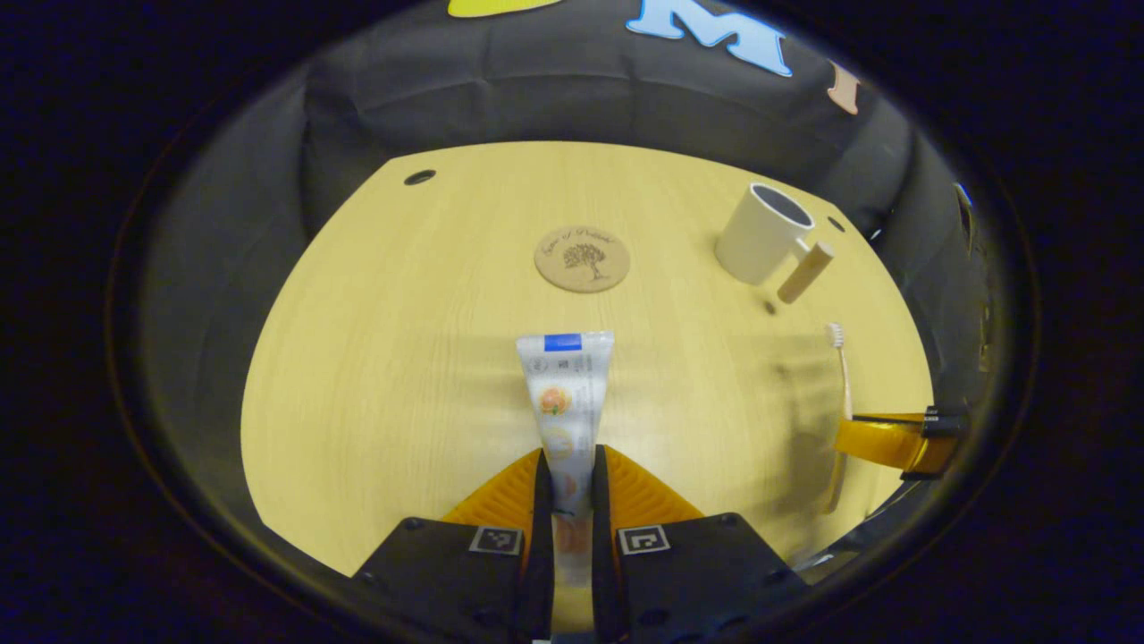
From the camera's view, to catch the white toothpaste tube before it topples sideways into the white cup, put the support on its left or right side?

right

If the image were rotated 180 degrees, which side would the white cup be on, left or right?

left

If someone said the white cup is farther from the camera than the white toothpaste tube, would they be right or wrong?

right

